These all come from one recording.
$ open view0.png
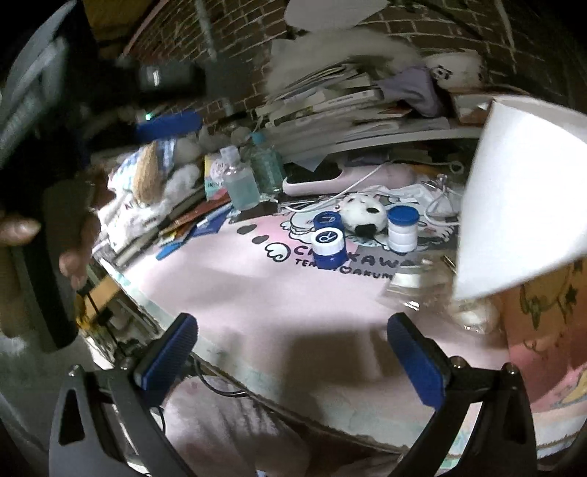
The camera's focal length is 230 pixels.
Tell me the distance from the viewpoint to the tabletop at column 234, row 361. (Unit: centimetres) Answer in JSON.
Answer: {"estimate_cm": 14.8}
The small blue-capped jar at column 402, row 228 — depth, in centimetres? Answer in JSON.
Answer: {"estimate_cm": 17.6}
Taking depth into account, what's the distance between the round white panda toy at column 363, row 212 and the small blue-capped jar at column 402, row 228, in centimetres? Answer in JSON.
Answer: {"estimate_cm": 5.1}
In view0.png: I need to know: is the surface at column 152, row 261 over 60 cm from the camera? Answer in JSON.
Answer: {"estimate": false}
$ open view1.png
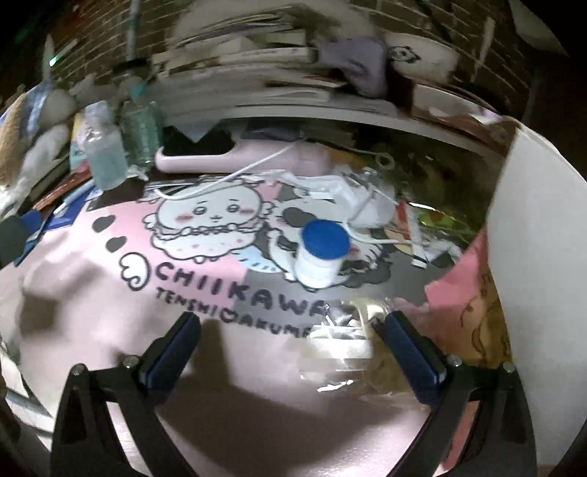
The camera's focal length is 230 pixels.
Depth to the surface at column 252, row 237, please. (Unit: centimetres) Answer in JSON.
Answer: {"estimate_cm": 17.3}
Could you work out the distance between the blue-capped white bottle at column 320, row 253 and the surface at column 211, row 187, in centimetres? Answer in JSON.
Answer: {"estimate_cm": 14.9}
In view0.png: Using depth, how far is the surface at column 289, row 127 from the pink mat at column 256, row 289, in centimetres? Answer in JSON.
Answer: {"estimate_cm": 29.7}
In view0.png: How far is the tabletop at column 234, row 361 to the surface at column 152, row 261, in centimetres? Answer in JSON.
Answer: {"estimate_cm": 25.1}
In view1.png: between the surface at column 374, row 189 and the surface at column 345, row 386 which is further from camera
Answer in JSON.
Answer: {"estimate": "surface at column 374, row 189"}
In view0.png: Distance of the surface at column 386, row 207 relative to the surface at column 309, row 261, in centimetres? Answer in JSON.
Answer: {"estimate_cm": 12.9}
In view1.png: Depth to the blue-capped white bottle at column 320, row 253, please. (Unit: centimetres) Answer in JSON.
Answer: {"estimate_cm": 12.3}
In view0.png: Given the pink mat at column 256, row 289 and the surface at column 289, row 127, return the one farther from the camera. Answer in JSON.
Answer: {"estimate": "surface at column 289, row 127"}
